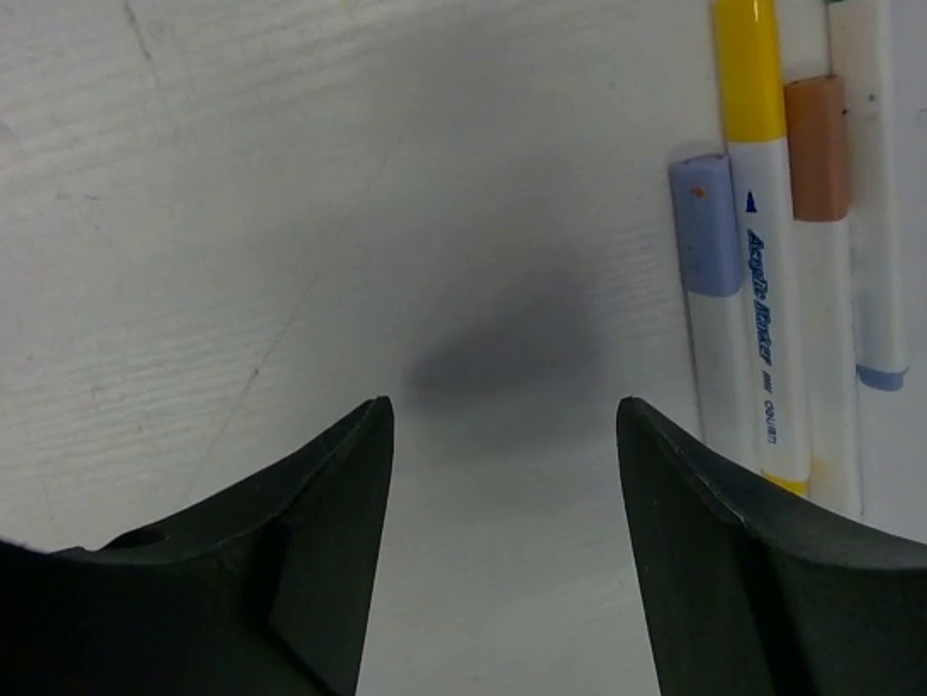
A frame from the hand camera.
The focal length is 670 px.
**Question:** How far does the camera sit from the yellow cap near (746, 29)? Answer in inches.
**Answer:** About 5.3 in.

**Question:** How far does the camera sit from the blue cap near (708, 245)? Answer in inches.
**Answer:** About 5.9 in.

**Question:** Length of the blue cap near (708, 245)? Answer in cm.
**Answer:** About 3.2 cm.

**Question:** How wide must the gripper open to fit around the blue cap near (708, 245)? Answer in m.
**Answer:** About 0.013 m.

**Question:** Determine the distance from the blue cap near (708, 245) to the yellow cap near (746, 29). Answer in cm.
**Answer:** About 4.6 cm.

